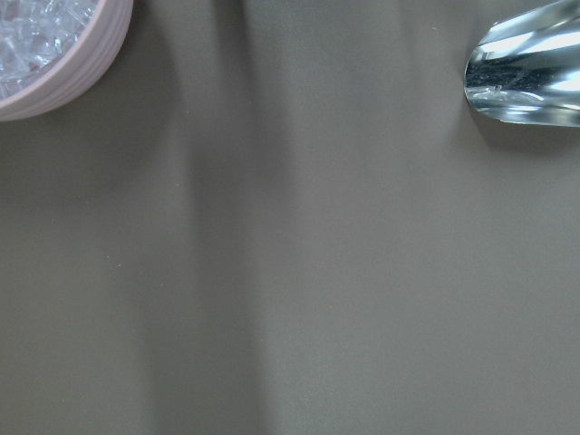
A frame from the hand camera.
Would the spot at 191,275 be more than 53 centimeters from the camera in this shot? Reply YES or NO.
NO

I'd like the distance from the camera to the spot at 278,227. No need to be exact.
Roughly 32 centimeters from the viewpoint.

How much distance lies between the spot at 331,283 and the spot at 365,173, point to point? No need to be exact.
Estimated: 9 centimeters.

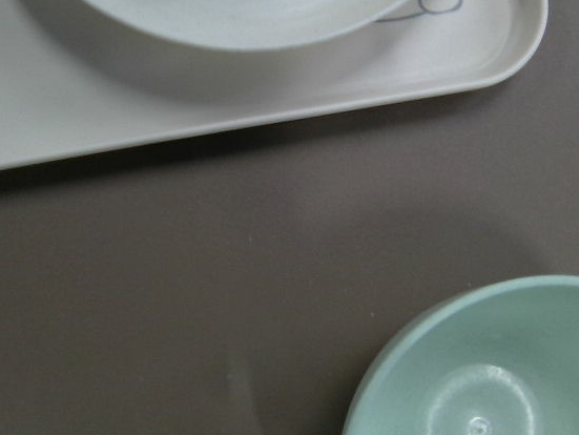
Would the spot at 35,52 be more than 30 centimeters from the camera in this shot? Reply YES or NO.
NO

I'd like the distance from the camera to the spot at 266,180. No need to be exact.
Roughly 20 centimeters from the viewpoint.

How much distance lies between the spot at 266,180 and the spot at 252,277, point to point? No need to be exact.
Estimated: 4 centimeters.

